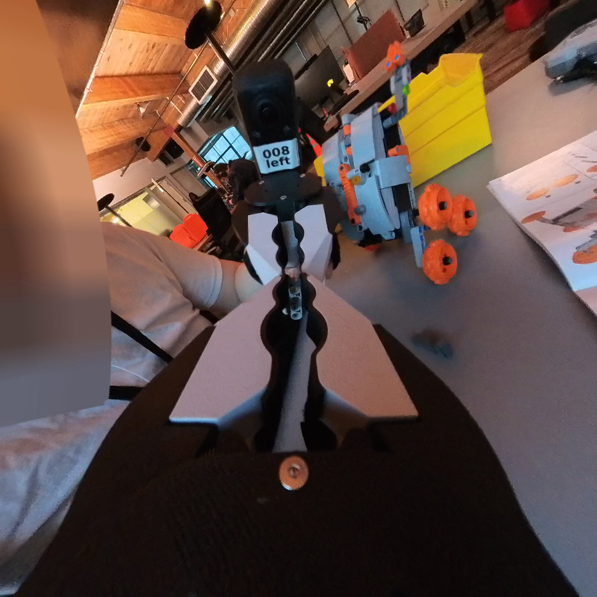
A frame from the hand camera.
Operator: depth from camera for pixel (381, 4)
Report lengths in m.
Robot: 4.910
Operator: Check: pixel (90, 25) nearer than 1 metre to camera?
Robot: no
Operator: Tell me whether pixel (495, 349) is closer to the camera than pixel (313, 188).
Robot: yes
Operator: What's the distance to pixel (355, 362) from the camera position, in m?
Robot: 0.080
